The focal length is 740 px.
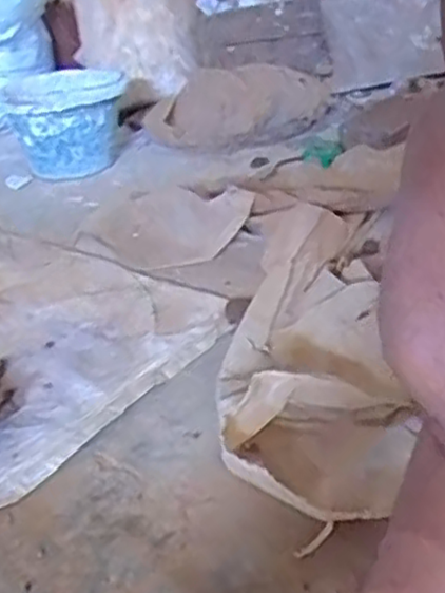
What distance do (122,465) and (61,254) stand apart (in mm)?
445

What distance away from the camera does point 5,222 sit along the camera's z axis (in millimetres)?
1209

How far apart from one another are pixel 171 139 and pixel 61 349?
2.227 feet

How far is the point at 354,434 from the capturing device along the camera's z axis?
0.73 metres

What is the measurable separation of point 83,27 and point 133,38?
15.0 cm

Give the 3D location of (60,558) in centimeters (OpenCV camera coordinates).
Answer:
(-13.4, 21.6, 63.1)

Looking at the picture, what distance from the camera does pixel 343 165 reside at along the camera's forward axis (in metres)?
1.27

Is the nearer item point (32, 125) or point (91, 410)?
point (91, 410)

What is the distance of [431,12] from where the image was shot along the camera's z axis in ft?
5.95

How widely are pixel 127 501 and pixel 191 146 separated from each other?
0.89 metres

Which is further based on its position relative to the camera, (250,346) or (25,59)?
(25,59)

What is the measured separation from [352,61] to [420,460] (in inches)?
56.79

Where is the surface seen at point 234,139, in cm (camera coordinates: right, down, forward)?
(2.3, -30.1, 140.6)

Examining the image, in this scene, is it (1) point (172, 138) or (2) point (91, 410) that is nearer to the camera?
(2) point (91, 410)

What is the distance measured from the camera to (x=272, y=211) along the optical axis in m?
1.00

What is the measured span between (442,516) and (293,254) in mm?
614

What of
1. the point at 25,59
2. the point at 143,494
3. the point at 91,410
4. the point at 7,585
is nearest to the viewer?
the point at 7,585

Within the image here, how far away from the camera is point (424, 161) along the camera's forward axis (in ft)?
0.67

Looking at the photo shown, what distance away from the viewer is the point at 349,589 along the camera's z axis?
0.58 m

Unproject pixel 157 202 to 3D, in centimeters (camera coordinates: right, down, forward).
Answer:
(-10.5, -15.3, 118.9)

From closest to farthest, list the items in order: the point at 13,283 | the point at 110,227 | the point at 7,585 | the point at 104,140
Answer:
1. the point at 7,585
2. the point at 13,283
3. the point at 110,227
4. the point at 104,140

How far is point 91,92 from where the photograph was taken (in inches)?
51.01

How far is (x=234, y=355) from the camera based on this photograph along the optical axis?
0.82m
